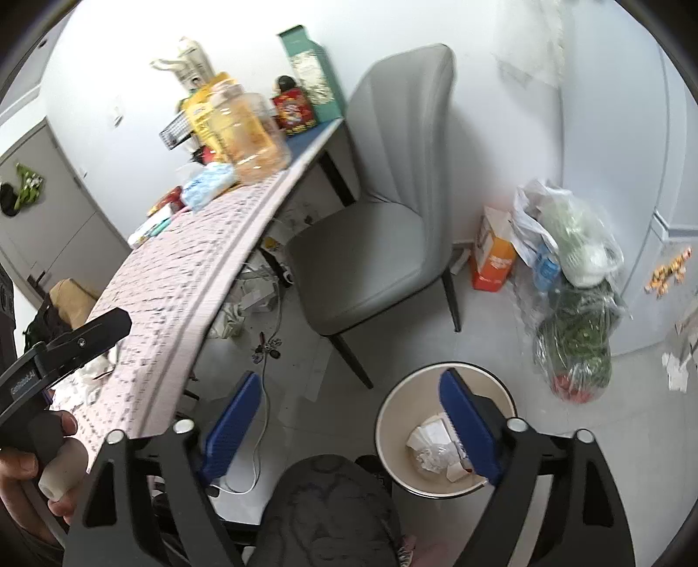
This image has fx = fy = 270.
**Is distance camera to the orange carton smaller than 200 centimetres? Return a boolean.**
True

**Could you tell me how far apart pixel (155, 241) and pixel (356, 211) really are? Use centimetres. Round it. Don't use digits.**
Sixty-one centimetres.

**Work out how far the grey chair is from the camera's viewpoint. Use centimetres. Round it. Don't use digits.**
Seventy-one centimetres.

**Please report the distance between the lens and the bin. Use centimetres. Round it. Don't use digits.**
Forty-seven centimetres.

